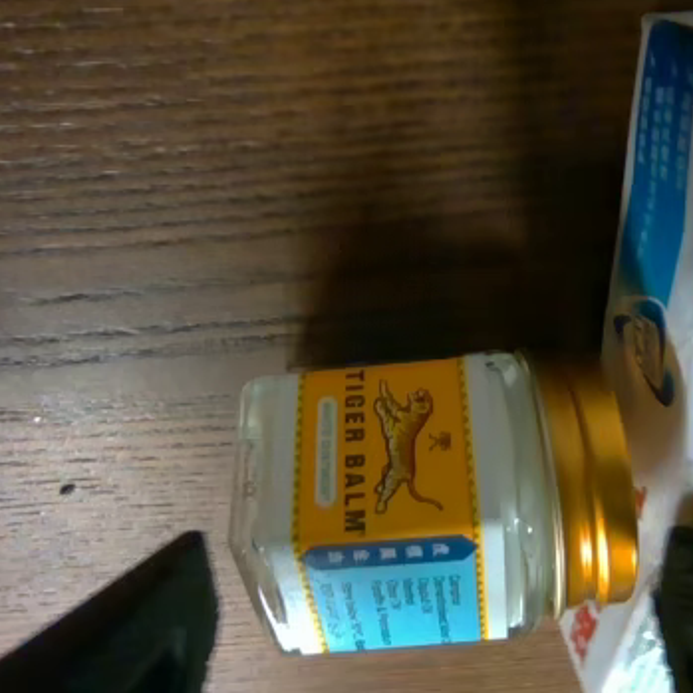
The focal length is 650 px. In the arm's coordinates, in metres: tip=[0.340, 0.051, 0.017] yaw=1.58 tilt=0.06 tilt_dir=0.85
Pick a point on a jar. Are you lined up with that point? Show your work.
Jar: at (433, 515)
Where the gripper would land: (437, 565)
Offset right in the picture: about -0.001 m
Offset up in the picture: about 0.017 m
Picture right, in the arm's axes = (cos(yaw), sin(yaw)) = (cos(1.58), sin(1.58)) = (-0.009, 1.000)
Picture up, in the arm's axes = (-sin(yaw), cos(yaw)) = (-1.000, -0.009)
Move = offset right * picture right + offset up * picture up = -0.001 * (-0.009, 1.000) + 0.017 * (-1.000, -0.009) = (-0.017, -0.001) m
New position = tip + move = (0.340, 0.051) + (-0.017, -0.001) = (0.323, 0.050) m
Length of the move = sqrt((-0.017)^2 + (-0.001)^2) = 0.017 m
Lined up (within 0.02 m)? 0.017 < 0.02, so yes
